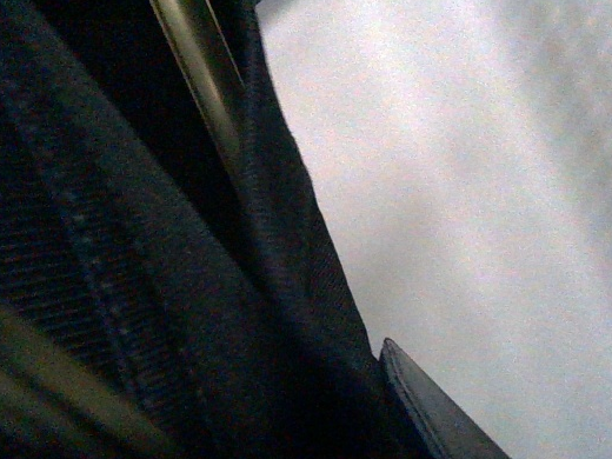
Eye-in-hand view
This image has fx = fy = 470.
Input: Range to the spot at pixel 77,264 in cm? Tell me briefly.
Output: It's about 6.1 centimetres away.
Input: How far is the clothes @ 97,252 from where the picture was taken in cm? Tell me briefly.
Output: It's about 6.2 centimetres away.
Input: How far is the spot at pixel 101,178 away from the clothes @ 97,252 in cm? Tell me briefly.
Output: ~1.0 centimetres
